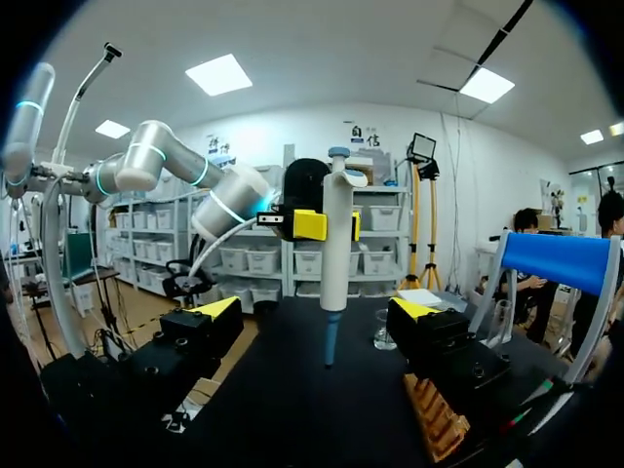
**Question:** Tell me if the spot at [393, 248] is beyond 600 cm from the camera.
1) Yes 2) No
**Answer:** 2)

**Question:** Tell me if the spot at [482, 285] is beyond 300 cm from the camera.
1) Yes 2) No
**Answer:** 2)

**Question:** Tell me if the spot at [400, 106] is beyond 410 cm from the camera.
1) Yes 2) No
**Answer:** 2)

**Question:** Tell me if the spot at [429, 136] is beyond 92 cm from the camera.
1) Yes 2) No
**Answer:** 1)

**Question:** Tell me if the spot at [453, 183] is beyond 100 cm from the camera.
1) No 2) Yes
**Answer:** 2)

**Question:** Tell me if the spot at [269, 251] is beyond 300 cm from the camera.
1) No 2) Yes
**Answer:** 1)

